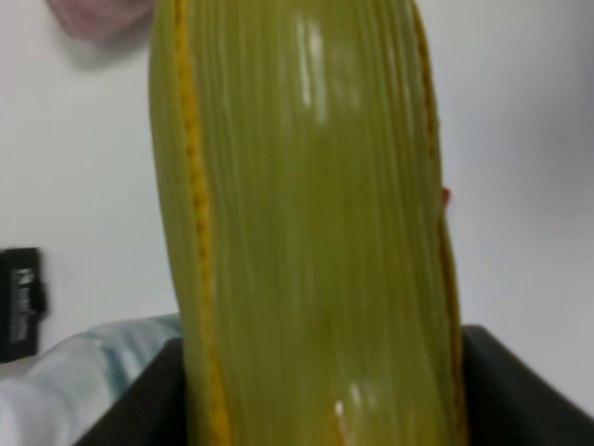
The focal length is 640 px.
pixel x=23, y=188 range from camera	40.8 cm
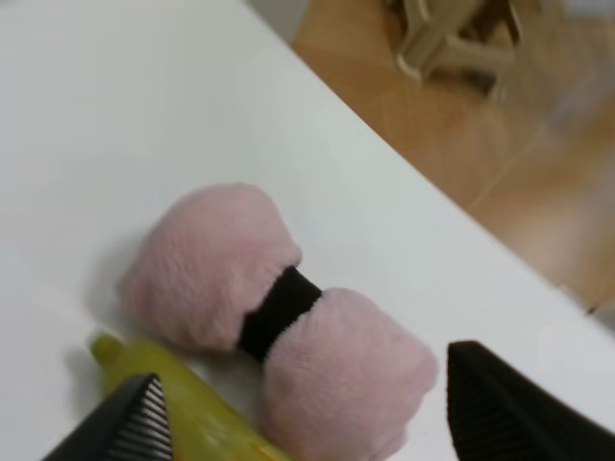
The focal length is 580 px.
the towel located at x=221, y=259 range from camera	30.6 cm
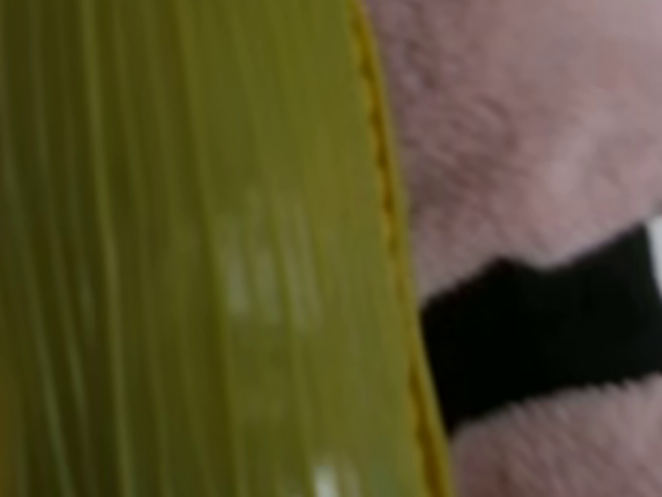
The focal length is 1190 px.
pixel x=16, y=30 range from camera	8.3 cm
